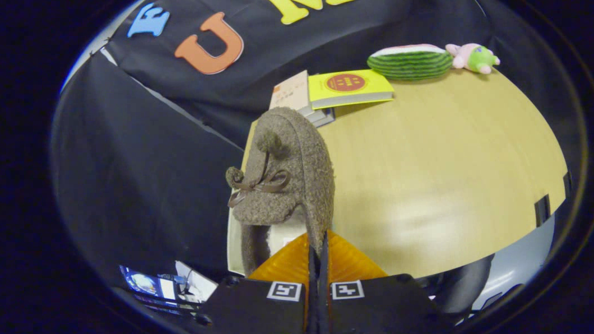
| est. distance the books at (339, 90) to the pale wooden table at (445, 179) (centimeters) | 41.7 |
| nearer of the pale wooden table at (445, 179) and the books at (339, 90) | pale wooden table |
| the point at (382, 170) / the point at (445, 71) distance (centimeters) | 43.7 |
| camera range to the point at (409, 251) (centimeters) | 28.8 |
